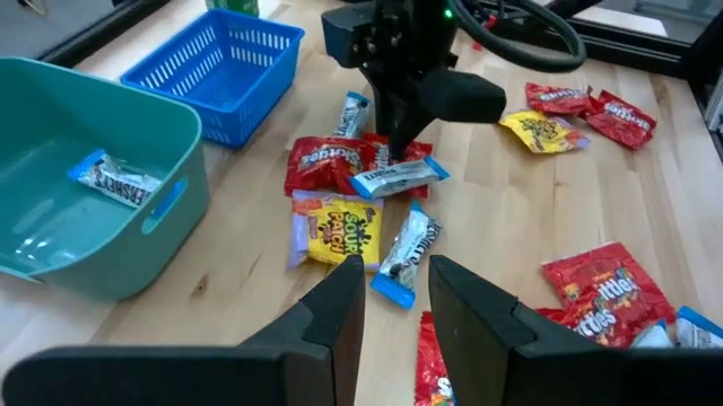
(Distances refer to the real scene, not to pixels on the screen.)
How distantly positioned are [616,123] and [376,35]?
0.314 meters

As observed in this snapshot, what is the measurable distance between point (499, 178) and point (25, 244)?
401mm

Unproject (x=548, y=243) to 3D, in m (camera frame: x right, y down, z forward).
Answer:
(0.160, 0.032, 0.316)

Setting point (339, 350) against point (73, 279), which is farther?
point (73, 279)

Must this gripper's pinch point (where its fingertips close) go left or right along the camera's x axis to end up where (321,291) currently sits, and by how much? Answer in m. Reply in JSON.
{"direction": "left", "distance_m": 0.020}

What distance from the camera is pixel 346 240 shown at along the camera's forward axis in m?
0.287

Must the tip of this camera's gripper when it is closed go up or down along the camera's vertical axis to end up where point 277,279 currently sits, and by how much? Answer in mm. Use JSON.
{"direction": "down", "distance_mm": 36}

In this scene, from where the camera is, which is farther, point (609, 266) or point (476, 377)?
point (609, 266)

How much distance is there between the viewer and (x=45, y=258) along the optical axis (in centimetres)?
26.6

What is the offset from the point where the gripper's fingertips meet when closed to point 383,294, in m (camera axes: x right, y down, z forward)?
(0.004, 0.047, 0.165)

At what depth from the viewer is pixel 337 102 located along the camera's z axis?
408mm

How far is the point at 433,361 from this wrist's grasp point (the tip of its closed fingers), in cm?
16.2

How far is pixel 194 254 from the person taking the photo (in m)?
0.283

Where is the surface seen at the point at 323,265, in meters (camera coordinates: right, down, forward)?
(-0.032, 0.046, 0.286)

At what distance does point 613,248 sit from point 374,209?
20.9 centimetres

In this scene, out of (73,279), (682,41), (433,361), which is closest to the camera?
(73,279)

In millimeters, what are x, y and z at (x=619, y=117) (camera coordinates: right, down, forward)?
(291, -101, 414)

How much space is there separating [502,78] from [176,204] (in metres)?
0.406

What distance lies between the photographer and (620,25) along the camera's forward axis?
56.1 centimetres

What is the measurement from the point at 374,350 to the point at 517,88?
36.8 centimetres

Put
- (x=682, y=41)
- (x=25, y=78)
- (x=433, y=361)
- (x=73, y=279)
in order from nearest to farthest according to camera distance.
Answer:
1. (x=73, y=279)
2. (x=433, y=361)
3. (x=25, y=78)
4. (x=682, y=41)

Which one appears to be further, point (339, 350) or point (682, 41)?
point (682, 41)

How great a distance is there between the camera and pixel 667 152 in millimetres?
403

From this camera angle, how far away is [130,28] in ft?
1.514

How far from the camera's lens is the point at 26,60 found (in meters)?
0.282

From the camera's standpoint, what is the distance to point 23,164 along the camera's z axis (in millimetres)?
314

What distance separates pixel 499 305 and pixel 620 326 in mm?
257
